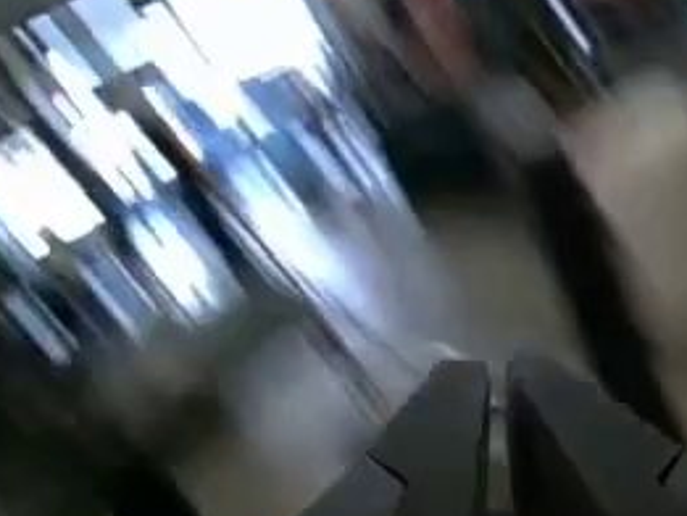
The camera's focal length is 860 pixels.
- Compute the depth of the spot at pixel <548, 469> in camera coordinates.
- Approx. 8.7 centimetres
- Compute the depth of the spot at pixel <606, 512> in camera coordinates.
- Approx. 7.1 centimetres
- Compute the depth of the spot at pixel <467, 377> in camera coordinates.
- Approx. 9.6 centimetres
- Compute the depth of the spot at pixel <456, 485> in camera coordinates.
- Approx. 7.0 centimetres
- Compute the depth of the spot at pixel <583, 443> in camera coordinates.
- Approx. 7.8 centimetres
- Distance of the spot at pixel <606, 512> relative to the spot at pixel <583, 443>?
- Approx. 0.9 centimetres
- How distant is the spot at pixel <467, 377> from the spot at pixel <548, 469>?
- Approx. 1.4 centimetres
